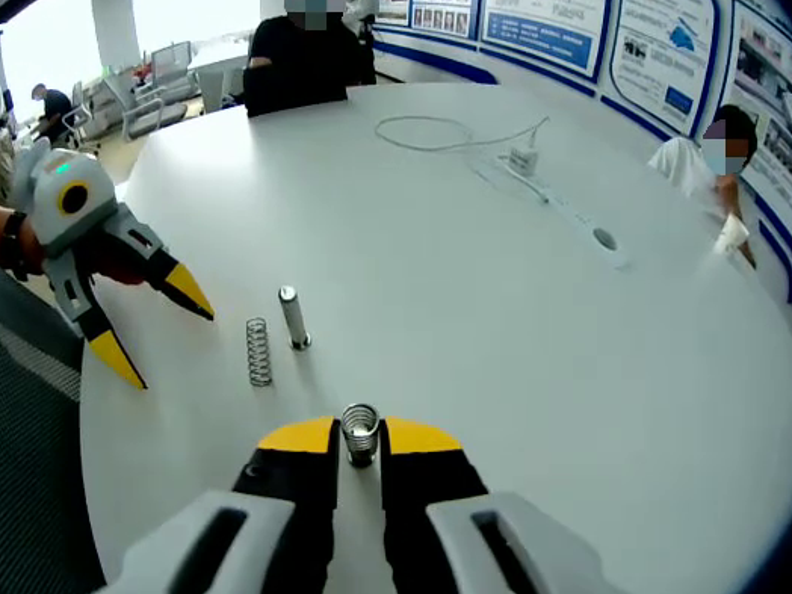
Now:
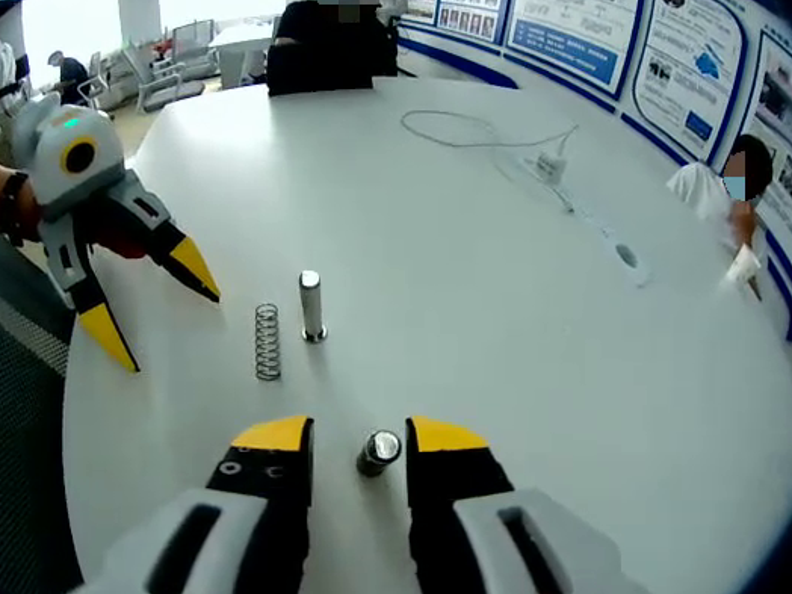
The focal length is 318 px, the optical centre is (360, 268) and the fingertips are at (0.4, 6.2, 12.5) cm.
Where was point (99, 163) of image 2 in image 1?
[92, 202]
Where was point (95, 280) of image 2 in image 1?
[100, 309]
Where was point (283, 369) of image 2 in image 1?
[274, 375]
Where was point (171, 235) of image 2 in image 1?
[165, 262]
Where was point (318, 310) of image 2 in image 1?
[299, 320]
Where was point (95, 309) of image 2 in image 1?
[102, 335]
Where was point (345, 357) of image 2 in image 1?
[329, 361]
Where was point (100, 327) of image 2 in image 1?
[108, 351]
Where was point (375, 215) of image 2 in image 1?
[353, 226]
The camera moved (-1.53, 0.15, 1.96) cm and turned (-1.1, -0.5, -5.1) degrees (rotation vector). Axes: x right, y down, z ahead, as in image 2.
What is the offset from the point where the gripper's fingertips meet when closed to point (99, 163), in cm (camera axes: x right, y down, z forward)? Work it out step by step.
Same point in image 1: (92, 202)
Lens distortion: too large to triangulate
Estimated depth: about 17.4 cm
Right of the camera: about -20.3 cm
Down from the camera: about -8.1 cm
From the fingertips = (right, down, depth) - fingertips = (-20.3, -8.1, 17.4) - (0.4, 6.2, 12.5) = (-20.7, -14.3, 4.9) cm
Would closing now pinch that exact spot? no
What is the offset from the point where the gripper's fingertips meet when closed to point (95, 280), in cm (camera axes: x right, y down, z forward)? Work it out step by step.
Same point in image 1: (100, 309)
Lens distortion: too large to triangulate
Estimated depth: about 16.1 cm
Right of the camera: about -18.0 cm
Down from the camera: about 0.8 cm
From the fingertips = (right, down, depth) - fingertips = (-18.0, 0.8, 16.1) - (0.4, 6.2, 12.5) = (-18.4, -5.4, 3.6) cm
Would closing now pinch that exact spot? no
